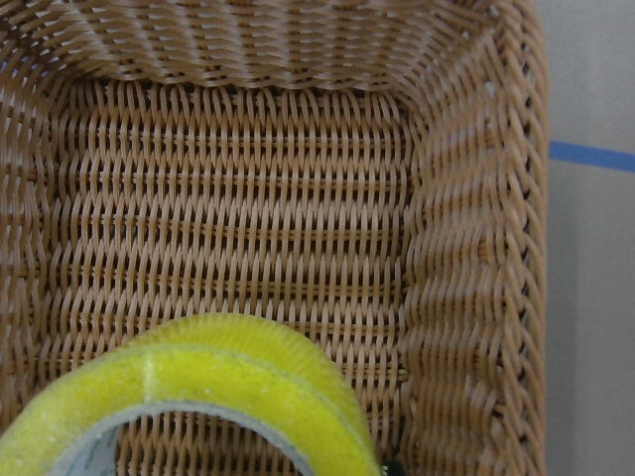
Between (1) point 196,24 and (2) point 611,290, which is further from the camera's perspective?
(2) point 611,290

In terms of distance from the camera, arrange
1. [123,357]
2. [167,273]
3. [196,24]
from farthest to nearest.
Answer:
[167,273]
[196,24]
[123,357]

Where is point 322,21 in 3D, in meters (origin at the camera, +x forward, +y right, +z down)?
(0.192, 0.002, -0.091)

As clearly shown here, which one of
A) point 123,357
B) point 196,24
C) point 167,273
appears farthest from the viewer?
point 167,273

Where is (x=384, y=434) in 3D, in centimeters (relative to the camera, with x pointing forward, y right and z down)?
(21.0, 3.1, 8.9)

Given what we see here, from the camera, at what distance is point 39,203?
21.7cm

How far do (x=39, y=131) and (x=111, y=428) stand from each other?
16.3 centimetres

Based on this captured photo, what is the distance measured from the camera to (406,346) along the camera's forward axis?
0.696 ft

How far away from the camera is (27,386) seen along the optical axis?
0.688ft

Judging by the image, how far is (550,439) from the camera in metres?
0.22

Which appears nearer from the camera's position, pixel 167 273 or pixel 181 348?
pixel 181 348

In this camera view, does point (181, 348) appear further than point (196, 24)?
No

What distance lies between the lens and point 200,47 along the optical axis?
20.8 centimetres

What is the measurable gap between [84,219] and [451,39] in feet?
0.61

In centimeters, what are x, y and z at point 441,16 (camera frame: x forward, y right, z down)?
(18.6, 5.0, -9.1)

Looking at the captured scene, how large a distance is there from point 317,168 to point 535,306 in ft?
0.37

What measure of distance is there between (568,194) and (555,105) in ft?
0.15

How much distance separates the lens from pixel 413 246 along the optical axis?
21.5 cm

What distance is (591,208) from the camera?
0.746 ft

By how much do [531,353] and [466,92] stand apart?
0.352ft

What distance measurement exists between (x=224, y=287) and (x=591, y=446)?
189 millimetres

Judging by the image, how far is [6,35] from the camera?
0.646ft

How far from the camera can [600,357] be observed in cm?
22.0
